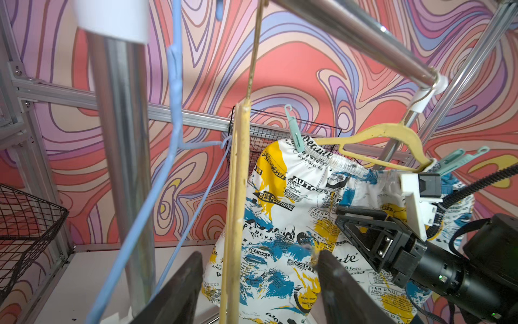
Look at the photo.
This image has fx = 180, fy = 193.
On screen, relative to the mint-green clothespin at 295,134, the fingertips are lower.
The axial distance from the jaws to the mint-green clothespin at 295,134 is 23.6 cm.
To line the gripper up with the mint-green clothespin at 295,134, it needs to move 6.2 cm to the right.
